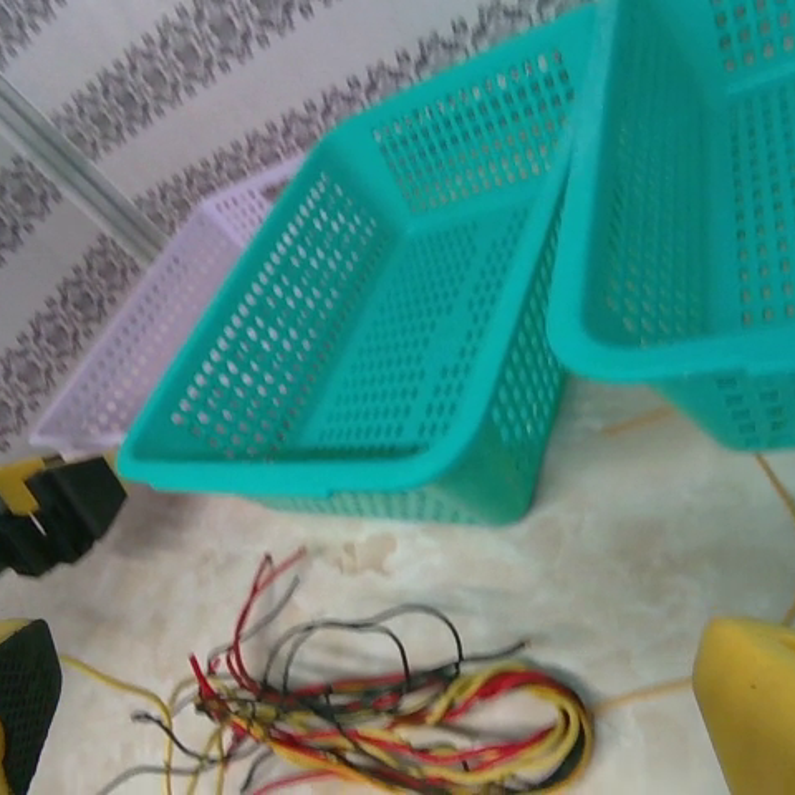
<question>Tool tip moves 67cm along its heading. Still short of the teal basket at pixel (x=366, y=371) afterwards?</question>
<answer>nope</answer>
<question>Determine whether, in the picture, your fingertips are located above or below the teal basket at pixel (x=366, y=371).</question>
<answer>below</answer>
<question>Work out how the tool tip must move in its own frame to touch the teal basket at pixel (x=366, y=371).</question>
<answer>left: 0.4cm; down: 11.5cm; forward: 37.6cm</answer>
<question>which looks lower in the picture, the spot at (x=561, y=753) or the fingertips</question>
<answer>the spot at (x=561, y=753)</answer>
